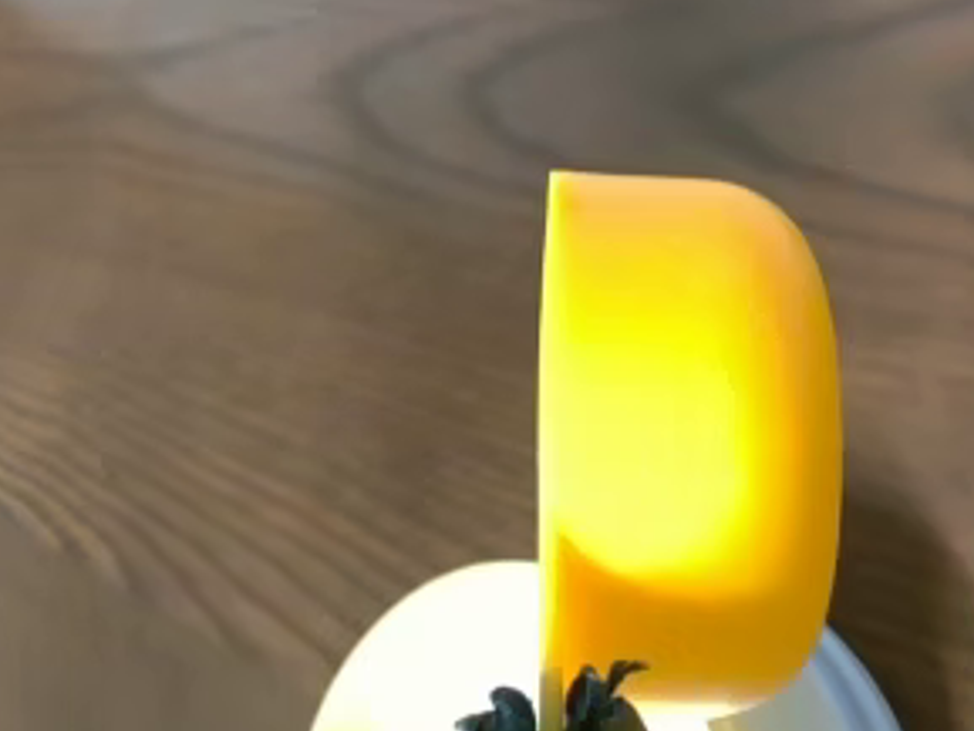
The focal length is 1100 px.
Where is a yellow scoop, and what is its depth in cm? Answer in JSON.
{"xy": [685, 311], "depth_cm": 10.9}
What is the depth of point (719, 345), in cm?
10.8
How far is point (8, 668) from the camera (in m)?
0.514
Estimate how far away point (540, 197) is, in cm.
41.8
